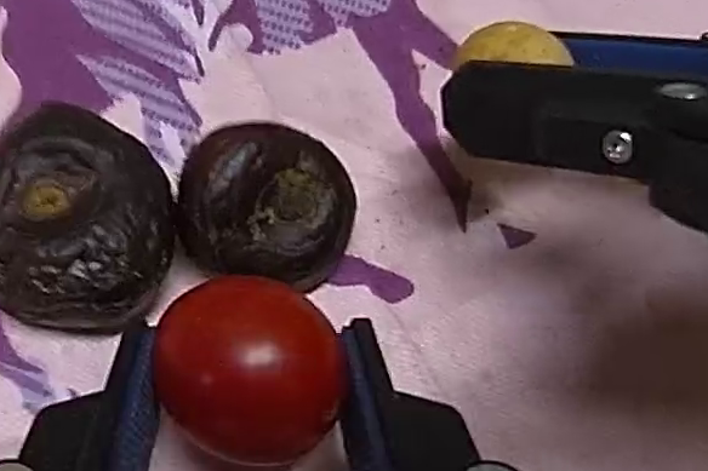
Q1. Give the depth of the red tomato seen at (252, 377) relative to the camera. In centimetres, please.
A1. 10.1

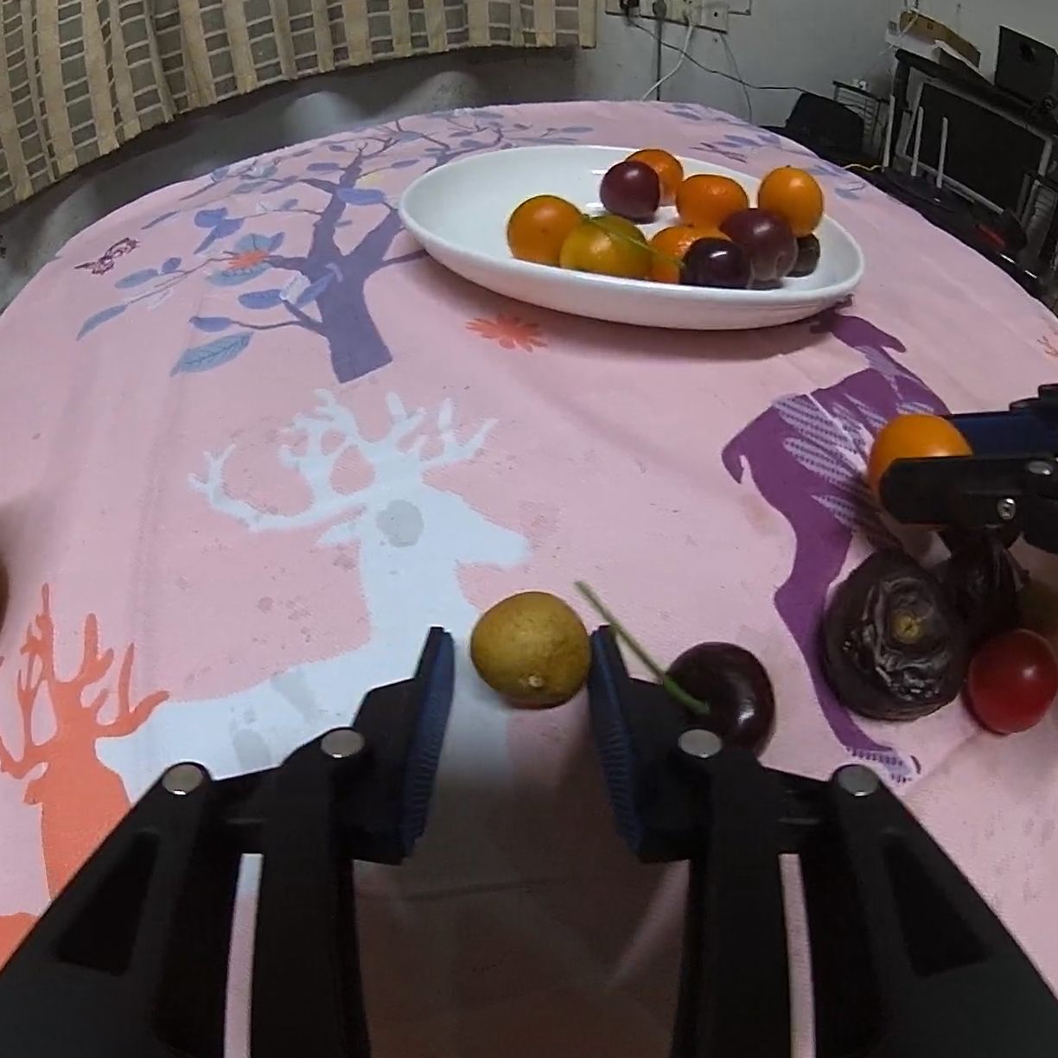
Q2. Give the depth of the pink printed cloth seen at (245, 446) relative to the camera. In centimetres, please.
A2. 17.3

